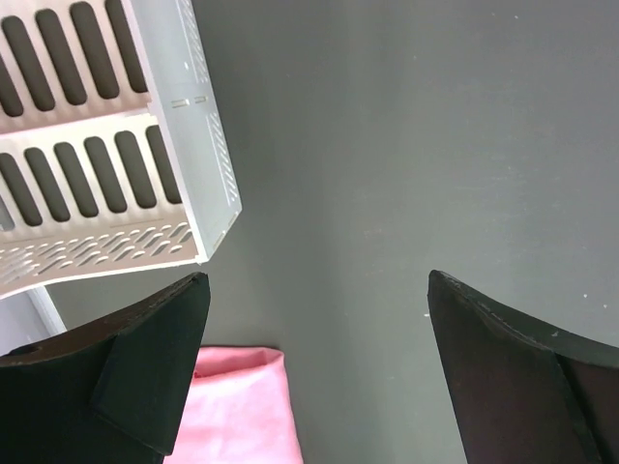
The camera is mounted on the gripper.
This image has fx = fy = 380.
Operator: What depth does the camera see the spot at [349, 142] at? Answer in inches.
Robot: The depth is 10.5 in.
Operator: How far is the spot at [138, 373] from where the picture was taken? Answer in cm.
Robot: 9.2 cm from the camera.
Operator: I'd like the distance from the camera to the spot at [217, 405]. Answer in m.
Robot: 0.332 m or so.
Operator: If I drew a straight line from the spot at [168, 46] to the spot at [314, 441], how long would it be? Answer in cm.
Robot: roughly 37.1 cm
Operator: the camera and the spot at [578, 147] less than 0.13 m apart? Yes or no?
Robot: No
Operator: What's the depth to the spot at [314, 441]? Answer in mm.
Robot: The depth is 383 mm.
